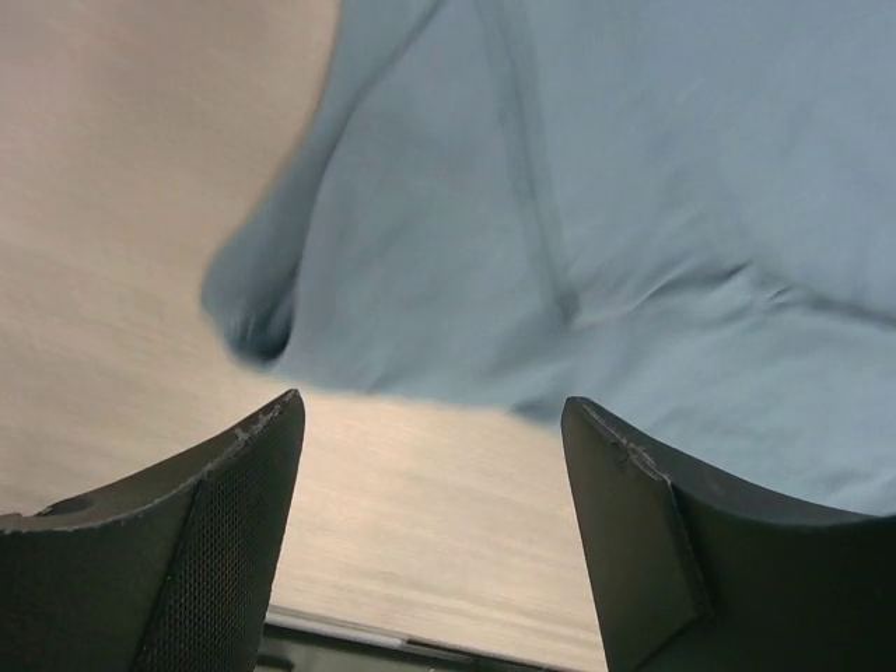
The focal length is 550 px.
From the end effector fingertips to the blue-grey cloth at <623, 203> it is 165 millimeters.
